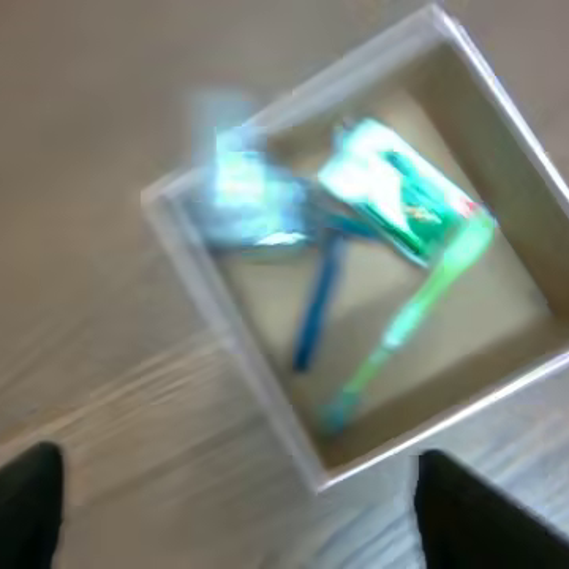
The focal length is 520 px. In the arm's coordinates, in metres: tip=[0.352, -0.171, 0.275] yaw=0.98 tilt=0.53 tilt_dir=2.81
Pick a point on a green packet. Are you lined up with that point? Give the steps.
Green packet: pixel (376, 174)
Where the gripper would land: (298, 353)
Gap right in the image ≈ 0.054 m
Gap up in the image ≈ 0.123 m
Image right, in the arm's axes = (cos(yaw), sin(yaw)) = (cos(0.98), sin(0.98)) = (0.557, 0.830)
Image up, in the arm's axes = (-sin(yaw), cos(yaw)) = (-0.830, 0.557)
Move = gap right × image right + gap up × image up = 0.054 × (0.557, 0.830) + 0.123 × (-0.830, 0.557) = (-0.072, 0.113) m
New position = tip + move = (0.352, -0.171) + (-0.072, 0.113) = (0.280, -0.058) m
Length of the move = √((-0.072)² + 0.113²) = 0.134 m
Lined up (within 0.02 m)? 0.134 ≥ 0.02, so no
